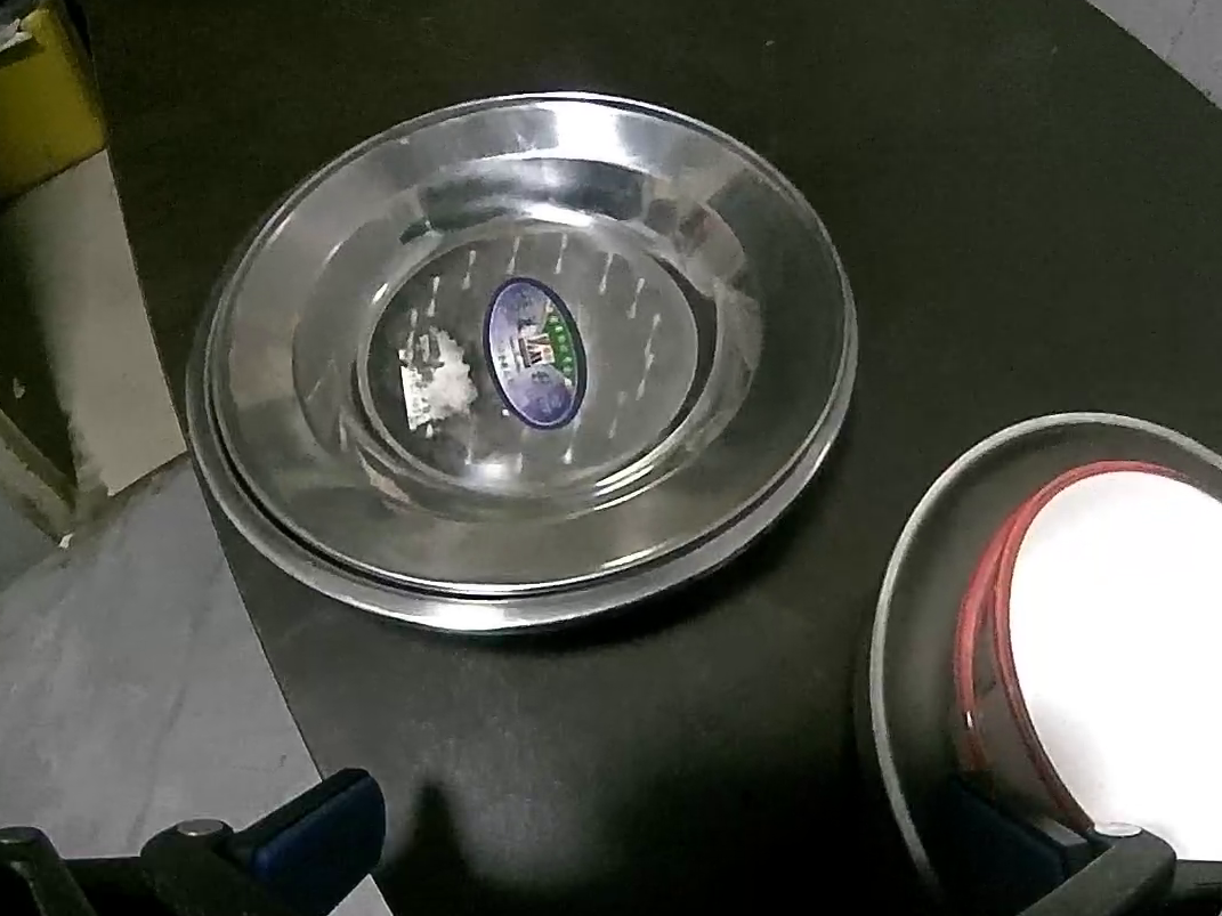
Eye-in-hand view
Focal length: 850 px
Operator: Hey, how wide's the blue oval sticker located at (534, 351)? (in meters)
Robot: 0.024 meters
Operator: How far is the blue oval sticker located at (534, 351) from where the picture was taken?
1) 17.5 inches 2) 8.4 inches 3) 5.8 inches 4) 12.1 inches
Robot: 2
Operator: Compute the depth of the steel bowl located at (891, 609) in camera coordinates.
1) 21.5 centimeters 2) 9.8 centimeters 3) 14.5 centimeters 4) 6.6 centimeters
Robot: 3
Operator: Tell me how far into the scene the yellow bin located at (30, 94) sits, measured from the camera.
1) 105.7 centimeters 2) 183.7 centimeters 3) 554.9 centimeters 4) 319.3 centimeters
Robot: 1
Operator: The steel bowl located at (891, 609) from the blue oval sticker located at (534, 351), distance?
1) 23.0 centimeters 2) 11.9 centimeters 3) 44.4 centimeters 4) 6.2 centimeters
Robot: 2
